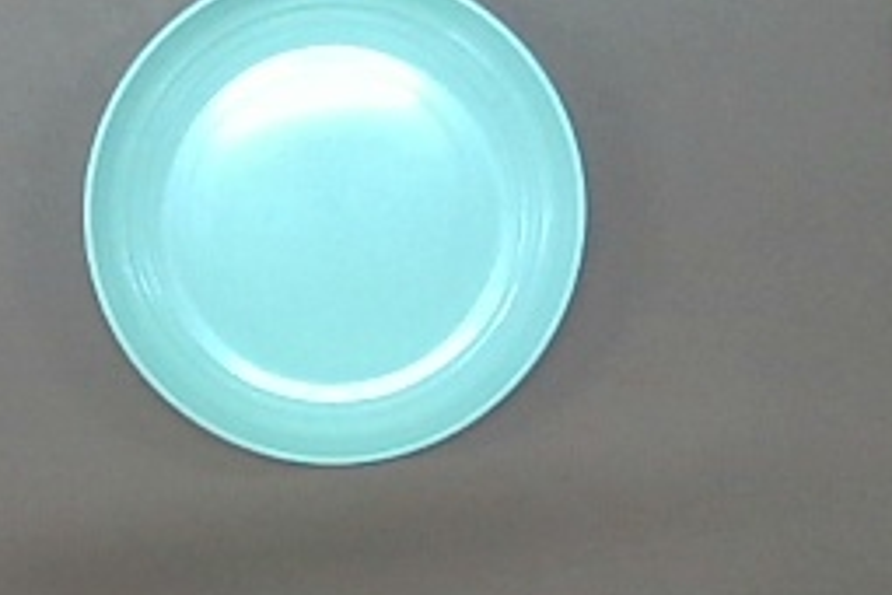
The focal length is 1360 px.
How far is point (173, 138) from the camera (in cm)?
54.7
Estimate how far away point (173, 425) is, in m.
0.57
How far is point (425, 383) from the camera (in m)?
0.56
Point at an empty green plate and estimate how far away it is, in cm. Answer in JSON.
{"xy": [334, 211], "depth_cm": 55.4}
